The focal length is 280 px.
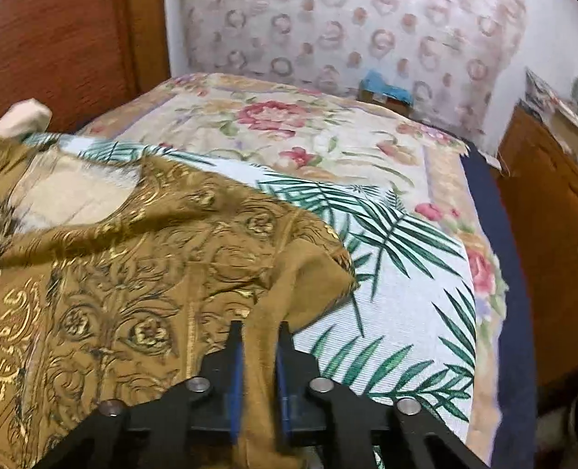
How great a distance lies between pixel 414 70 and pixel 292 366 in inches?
74.20

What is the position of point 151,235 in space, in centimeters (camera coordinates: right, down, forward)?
(-9.1, -0.1, 17.9)

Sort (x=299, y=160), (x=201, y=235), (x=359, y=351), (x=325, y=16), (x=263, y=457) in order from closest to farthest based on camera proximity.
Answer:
(x=263, y=457) → (x=359, y=351) → (x=201, y=235) → (x=299, y=160) → (x=325, y=16)

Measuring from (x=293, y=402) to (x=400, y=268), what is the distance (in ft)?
0.482

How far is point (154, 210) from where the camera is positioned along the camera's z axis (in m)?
0.183

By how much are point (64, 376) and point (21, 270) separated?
9.2cm

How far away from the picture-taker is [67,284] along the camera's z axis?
14.2cm

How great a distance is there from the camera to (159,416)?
5.9 centimetres

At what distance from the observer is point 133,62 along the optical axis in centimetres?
98.1

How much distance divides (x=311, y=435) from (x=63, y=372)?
13.3 cm

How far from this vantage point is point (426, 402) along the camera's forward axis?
0.130m

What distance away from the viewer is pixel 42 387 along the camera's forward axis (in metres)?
0.096

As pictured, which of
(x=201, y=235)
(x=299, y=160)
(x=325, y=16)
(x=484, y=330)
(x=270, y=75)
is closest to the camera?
(x=201, y=235)

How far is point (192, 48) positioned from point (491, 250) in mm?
2135

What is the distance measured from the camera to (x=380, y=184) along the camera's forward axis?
751mm

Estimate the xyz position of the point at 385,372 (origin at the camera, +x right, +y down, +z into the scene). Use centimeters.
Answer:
(5.5, 7.5, 14.2)

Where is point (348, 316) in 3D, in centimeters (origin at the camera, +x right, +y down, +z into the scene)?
(3.6, 4.8, 16.6)

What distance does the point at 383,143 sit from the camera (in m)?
0.928

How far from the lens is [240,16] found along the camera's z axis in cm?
148.9

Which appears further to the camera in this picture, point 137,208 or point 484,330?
point 484,330

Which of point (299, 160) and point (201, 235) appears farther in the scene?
point (299, 160)

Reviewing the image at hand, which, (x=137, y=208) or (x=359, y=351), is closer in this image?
(x=359, y=351)

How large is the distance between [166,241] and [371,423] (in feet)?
0.527
